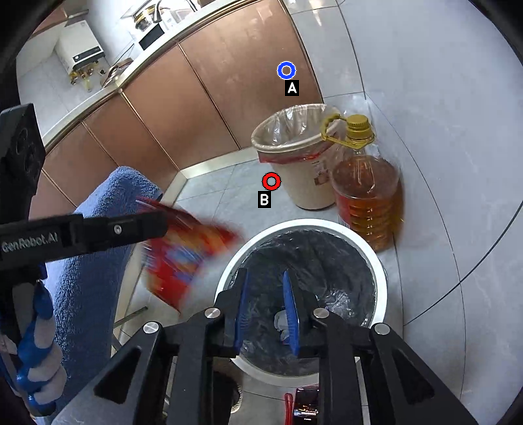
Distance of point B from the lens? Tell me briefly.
In camera coordinates, point B has a depth of 33.5 inches.

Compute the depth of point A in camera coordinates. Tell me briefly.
From the viewpoint of this photo, point A is 24.2 inches away.

